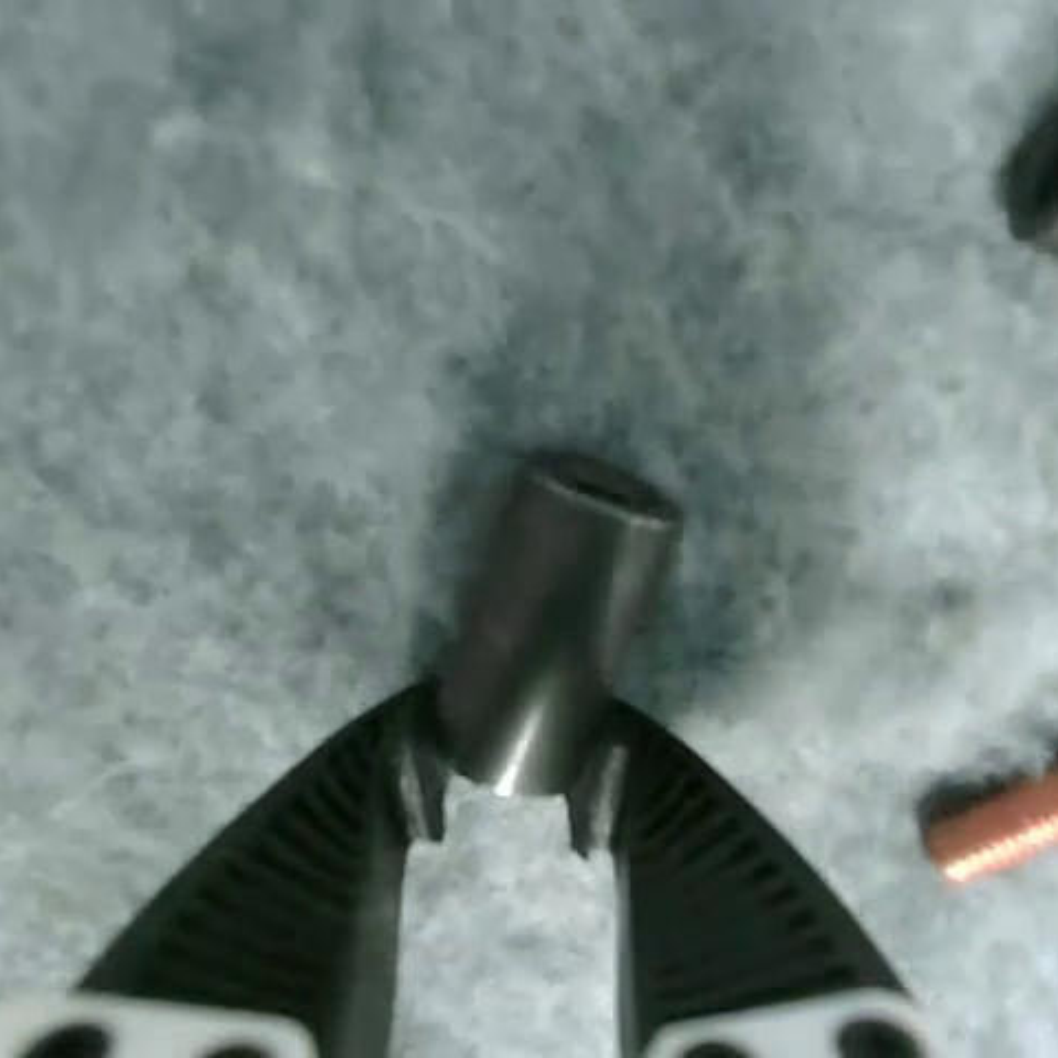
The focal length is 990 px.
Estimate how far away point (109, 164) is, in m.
0.098
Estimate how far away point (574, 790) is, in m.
0.108
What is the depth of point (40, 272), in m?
0.100
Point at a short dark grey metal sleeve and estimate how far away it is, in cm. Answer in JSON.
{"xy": [583, 534], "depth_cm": 9.5}
